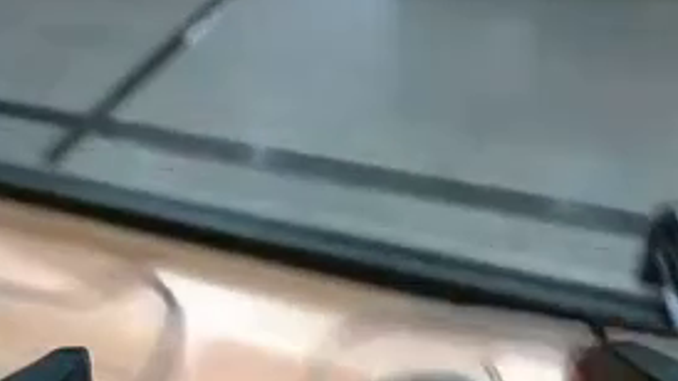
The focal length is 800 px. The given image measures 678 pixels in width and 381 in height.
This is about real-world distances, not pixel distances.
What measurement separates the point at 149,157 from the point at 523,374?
176.5cm

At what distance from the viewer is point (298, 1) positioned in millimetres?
2728

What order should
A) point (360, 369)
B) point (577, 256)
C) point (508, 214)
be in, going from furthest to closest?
point (508, 214)
point (577, 256)
point (360, 369)

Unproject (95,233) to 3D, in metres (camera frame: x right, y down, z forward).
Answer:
(-0.139, 0.025, 0.451)

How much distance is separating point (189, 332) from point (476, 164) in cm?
164.2

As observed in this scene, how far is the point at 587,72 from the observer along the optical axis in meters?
2.29

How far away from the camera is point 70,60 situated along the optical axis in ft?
8.06

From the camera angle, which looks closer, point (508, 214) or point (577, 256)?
point (577, 256)

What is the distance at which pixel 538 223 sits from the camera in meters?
1.78

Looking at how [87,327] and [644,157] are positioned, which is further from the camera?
[644,157]

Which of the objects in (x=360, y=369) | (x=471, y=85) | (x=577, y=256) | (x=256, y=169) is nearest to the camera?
(x=360, y=369)

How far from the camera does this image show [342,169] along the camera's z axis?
196.9 centimetres

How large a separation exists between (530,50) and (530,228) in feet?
2.65

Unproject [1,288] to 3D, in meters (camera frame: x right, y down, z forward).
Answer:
(-0.181, 0.052, 0.419)

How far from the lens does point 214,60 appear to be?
95.53 inches

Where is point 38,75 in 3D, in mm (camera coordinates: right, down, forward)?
(-904, -344, 2399)

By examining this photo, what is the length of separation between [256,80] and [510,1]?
89.1 cm

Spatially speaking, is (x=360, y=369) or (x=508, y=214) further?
(x=508, y=214)

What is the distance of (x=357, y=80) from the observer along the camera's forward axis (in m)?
2.30

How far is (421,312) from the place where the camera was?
39.1 centimetres

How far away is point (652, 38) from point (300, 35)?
3.374 feet

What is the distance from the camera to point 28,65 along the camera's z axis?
2446mm

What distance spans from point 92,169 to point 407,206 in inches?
30.94
